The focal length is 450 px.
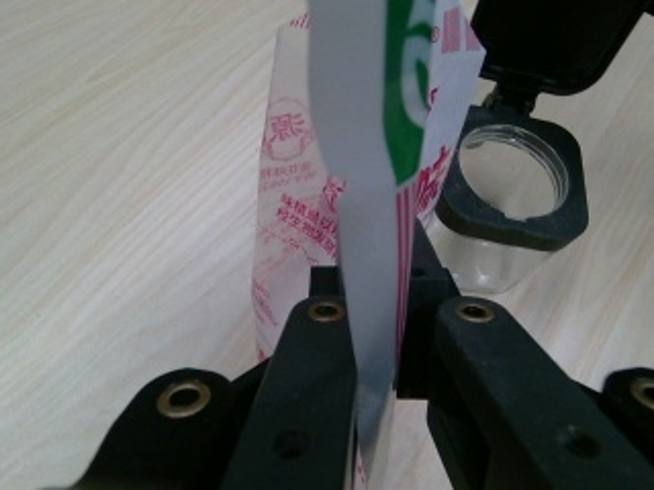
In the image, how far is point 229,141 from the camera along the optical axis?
12.21 inches

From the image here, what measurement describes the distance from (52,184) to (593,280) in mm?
355

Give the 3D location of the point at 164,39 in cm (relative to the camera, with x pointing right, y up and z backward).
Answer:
(-12.6, 16.0, -34.9)

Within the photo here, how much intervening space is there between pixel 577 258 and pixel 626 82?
0.200 metres

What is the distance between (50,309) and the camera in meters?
0.248

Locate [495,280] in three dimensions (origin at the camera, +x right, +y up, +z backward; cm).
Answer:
(9.9, -2.1, -25.6)

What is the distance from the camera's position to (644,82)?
1.254 feet

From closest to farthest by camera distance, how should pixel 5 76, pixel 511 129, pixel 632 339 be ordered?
pixel 511 129, pixel 632 339, pixel 5 76

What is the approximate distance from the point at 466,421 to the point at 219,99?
0.307m

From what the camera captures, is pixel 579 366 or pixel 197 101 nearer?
pixel 579 366

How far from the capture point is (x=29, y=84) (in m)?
0.317

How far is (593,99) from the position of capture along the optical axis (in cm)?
36.6

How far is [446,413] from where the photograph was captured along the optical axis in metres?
0.076

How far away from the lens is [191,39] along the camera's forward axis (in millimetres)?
352

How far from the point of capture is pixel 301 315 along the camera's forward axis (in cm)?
7.9

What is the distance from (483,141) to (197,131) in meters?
0.191

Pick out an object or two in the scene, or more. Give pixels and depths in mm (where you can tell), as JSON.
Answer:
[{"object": "jar", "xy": [511, 201], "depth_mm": 312}, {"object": "raised lid", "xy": [550, 41], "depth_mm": 211}, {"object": "bag", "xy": [362, 235]}]

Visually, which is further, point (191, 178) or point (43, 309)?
point (191, 178)
